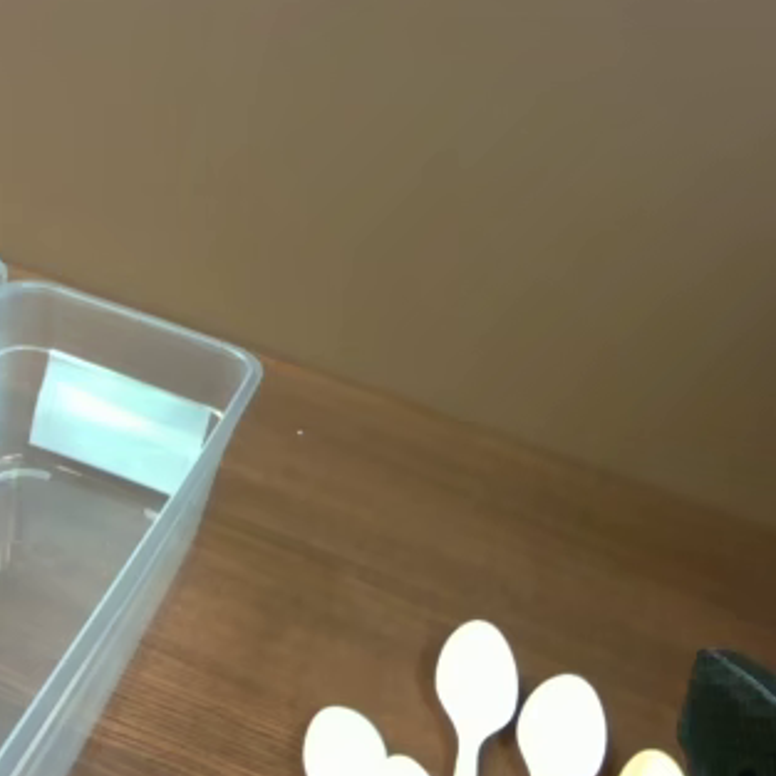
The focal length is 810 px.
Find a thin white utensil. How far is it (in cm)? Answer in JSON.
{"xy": [345, 752], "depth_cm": 31.8}
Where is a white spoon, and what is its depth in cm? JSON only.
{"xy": [561, 735], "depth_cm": 34.9}
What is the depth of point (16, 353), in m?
0.402
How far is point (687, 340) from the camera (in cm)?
57.0
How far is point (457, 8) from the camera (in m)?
0.519
